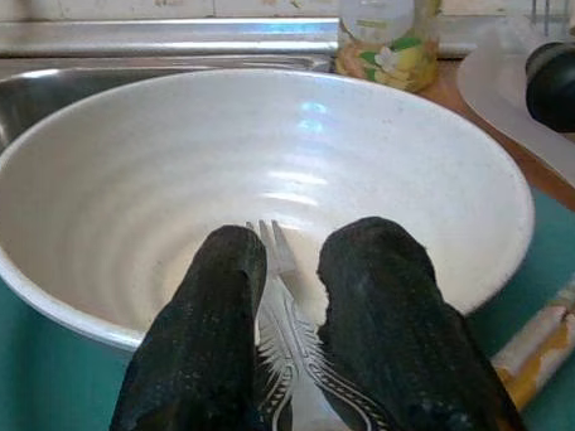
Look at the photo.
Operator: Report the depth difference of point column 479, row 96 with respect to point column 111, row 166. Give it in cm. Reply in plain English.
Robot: Point column 479, row 96 is 14.9 cm farther back.
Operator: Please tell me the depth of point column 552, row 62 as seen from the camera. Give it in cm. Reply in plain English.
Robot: About 28.9 cm.
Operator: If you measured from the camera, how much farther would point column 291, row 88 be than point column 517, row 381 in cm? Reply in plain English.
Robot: 7.8 cm behind.
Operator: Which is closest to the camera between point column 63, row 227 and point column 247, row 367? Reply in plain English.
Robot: The closer one is point column 247, row 367.
